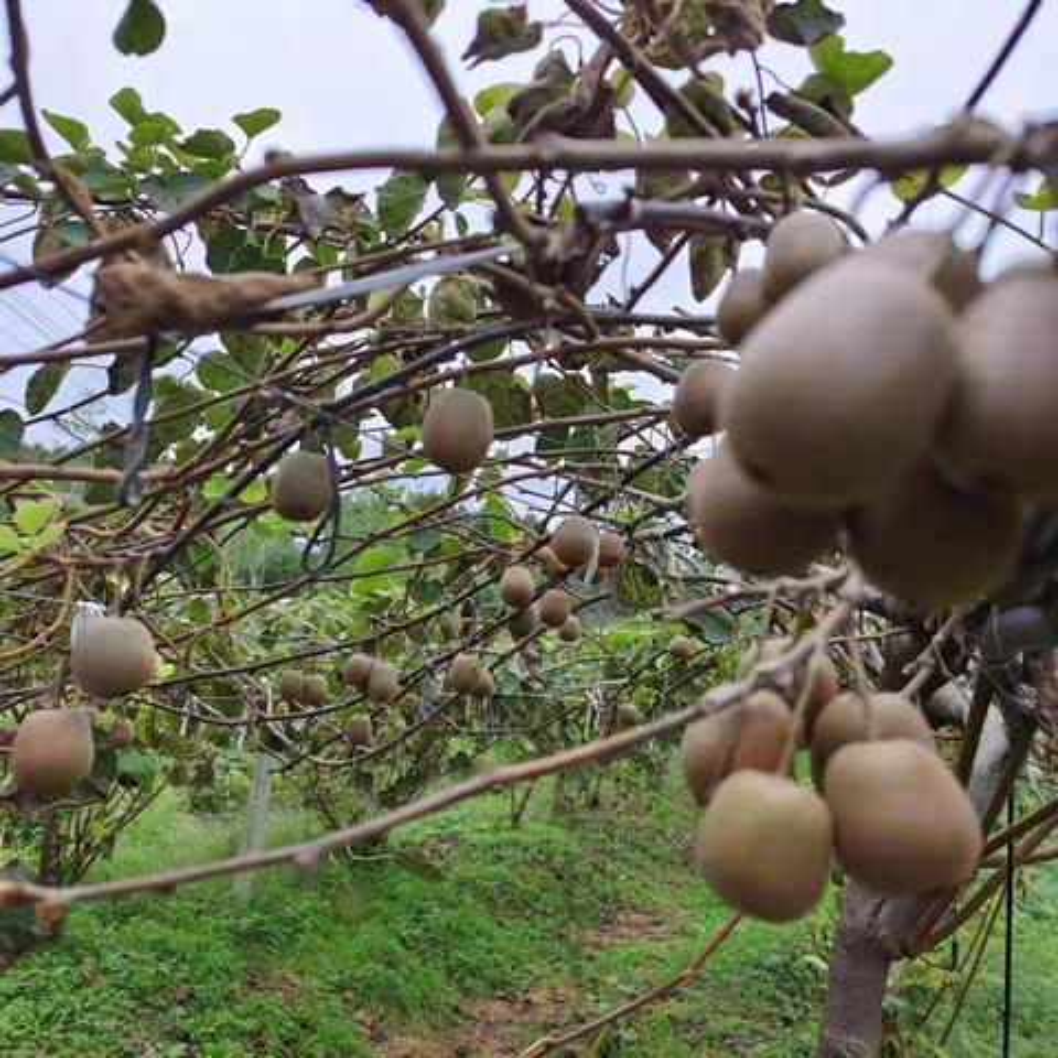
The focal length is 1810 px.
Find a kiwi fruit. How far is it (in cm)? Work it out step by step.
Position in the image: (843, 384)
Edges: (763, 483), (924, 283)
Apparent span = √((924 − 763)² + (483 − 283)²) = 257 px
Real span ≈ 6.2 cm
Distance = focal length × real span ÷ apparent span = 1810 × 6.2 ÷ 257 = 43.7 cm
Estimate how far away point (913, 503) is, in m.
0.469
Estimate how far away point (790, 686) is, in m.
0.602
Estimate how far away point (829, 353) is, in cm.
43.6
